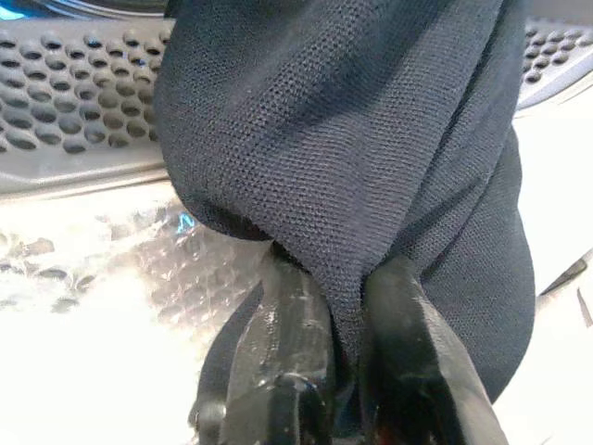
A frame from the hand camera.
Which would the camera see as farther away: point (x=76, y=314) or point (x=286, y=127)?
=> point (x=76, y=314)
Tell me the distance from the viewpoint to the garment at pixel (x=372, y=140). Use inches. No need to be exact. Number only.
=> 3
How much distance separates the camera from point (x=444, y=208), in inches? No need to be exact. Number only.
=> 4
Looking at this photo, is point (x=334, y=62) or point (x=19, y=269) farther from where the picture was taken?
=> point (x=19, y=269)
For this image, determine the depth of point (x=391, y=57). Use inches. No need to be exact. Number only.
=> 3
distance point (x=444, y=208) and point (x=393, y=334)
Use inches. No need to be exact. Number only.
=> 2
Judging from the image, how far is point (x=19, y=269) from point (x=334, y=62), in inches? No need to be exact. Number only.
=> 4
